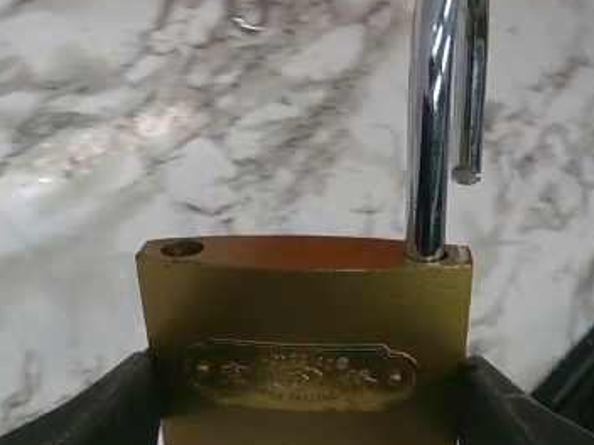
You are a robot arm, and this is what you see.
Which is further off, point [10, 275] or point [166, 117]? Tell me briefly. point [166, 117]
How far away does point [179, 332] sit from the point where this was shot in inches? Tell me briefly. It's about 5.3 in away.
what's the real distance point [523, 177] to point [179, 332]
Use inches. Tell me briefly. They're about 17.4 in apart.
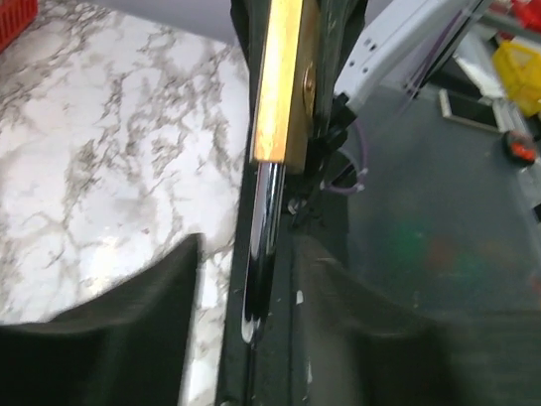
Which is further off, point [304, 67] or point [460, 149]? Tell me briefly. point [460, 149]
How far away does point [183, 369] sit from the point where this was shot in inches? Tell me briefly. It's about 4.3 in away.
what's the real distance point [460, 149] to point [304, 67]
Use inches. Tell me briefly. They're about 29.0 in apart.
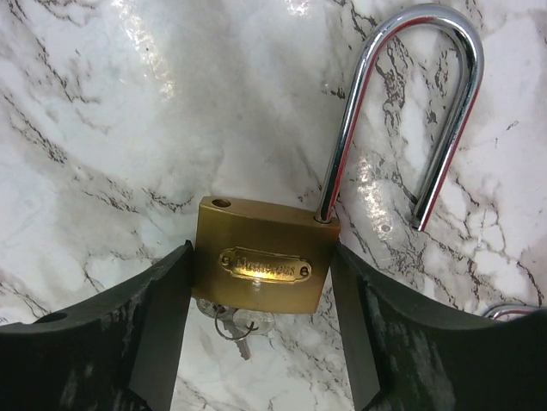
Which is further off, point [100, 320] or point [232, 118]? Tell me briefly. point [232, 118]
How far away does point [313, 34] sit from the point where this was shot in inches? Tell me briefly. It's about 4.6 in away.
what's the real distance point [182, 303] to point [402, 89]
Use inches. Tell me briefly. They're about 4.5 in apart.
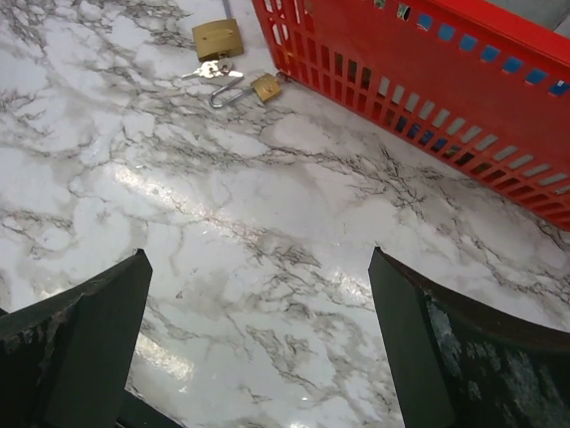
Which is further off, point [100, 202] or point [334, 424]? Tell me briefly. point [100, 202]
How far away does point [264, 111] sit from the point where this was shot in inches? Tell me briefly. It's about 18.2 in away.
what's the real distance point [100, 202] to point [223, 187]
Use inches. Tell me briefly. They're about 5.6 in apart.
